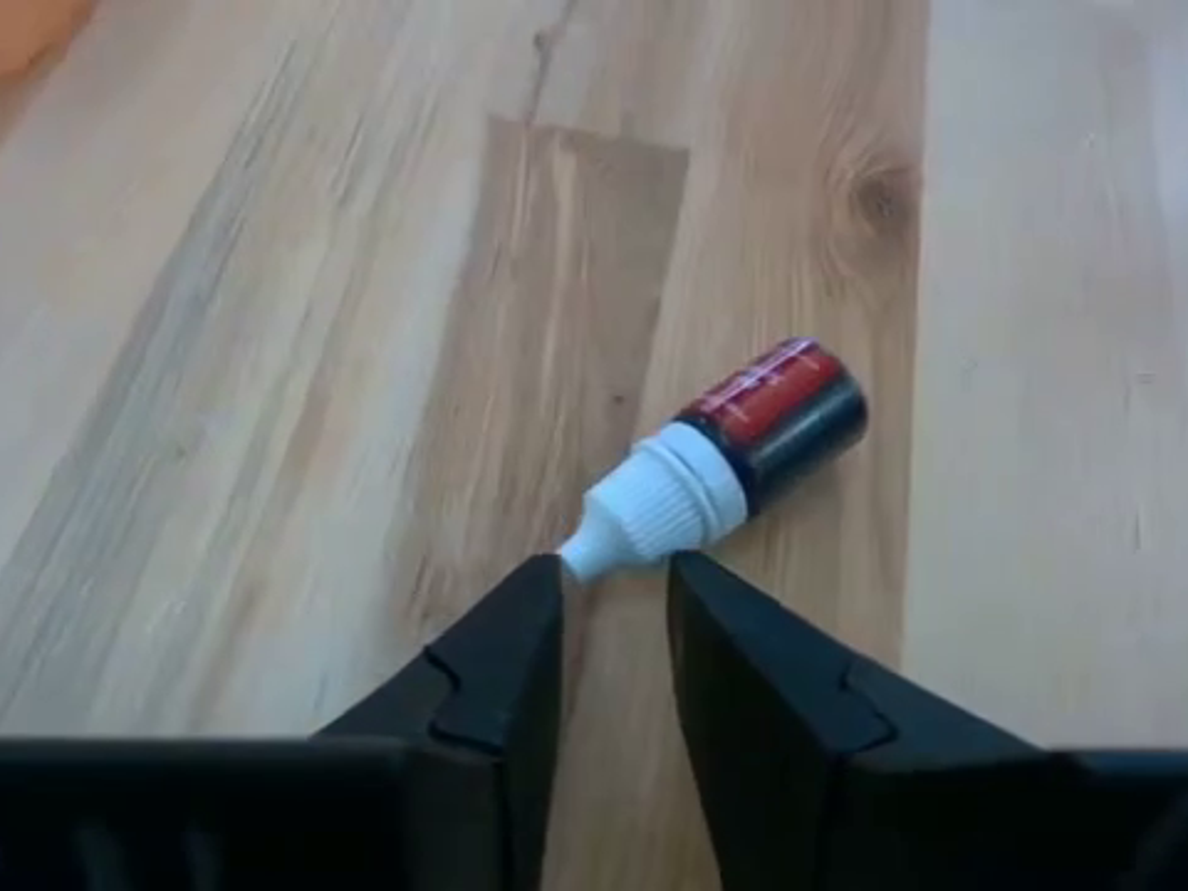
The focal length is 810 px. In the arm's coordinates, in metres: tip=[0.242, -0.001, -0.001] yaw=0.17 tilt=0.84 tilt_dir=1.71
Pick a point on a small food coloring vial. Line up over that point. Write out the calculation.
Small food coloring vial: at (743, 434)
Spot straight below the gripper: (616, 608)
Error right in the picture ≈ 0.016 m
Error up in the picture ≈ 0.018 m
Picture right, in the arm's axes = (cos(yaw), sin(yaw)) = (cos(0.17), sin(0.17)) = (0.986, 0.169)
Picture up, in the arm's axes = (-sin(yaw), cos(yaw)) = (-0.169, 0.986)
Move = error right · picture right + error up · picture up = 0.016 · (0.986, 0.169) + 0.018 · (-0.169, 0.986) = (0.013, 0.020) m
Target = tip + move = (0.242, -0.001) + (0.013, 0.020) = (0.255, 0.019) m
Length of the move = √(0.013² + 0.020²) = 0.024 m
Already lined up (within 0.02 m)? 0.024 ≥ 0.02, so no
